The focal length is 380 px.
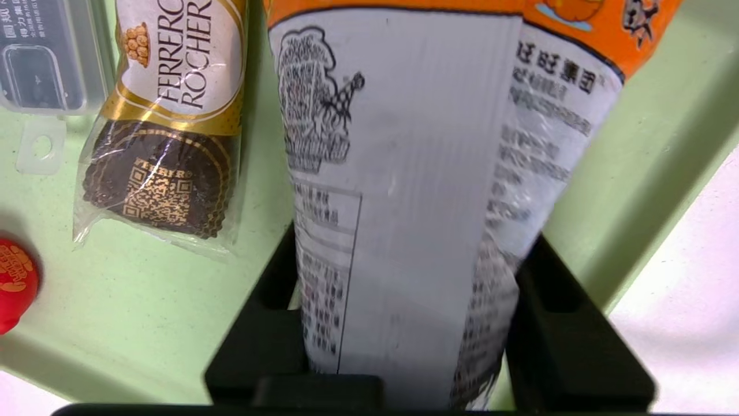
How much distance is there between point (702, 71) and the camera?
0.11 metres

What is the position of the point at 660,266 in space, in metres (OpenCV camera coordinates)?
(0.096, 0.018, 0.124)

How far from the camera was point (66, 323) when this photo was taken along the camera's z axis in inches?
6.49

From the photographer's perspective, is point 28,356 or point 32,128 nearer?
point 32,128

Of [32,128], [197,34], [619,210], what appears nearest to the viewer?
[197,34]

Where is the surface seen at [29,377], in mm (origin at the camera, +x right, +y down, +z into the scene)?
(-152, 73, 165)

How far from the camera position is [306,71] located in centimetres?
7.0

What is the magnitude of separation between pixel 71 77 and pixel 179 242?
0.07 m

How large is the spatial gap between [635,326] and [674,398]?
0.03 m

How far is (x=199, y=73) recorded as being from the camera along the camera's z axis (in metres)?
0.10

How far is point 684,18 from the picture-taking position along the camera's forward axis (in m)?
0.10

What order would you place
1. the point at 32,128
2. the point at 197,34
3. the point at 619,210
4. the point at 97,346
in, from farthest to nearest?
1. the point at 97,346
2. the point at 32,128
3. the point at 619,210
4. the point at 197,34

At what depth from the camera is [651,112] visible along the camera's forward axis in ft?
0.37

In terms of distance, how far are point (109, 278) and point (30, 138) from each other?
61 mm

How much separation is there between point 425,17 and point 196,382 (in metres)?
0.17

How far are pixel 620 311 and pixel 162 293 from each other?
174 mm

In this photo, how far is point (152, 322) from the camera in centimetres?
15.7

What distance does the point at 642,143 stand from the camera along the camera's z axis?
0.376 feet

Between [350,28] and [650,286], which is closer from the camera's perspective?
[350,28]

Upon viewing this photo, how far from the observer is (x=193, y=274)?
149mm

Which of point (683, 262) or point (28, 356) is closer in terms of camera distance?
point (683, 262)

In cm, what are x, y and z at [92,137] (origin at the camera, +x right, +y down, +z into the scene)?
(-8.2, -2.2, 11.0)

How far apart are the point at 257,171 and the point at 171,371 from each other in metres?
0.10
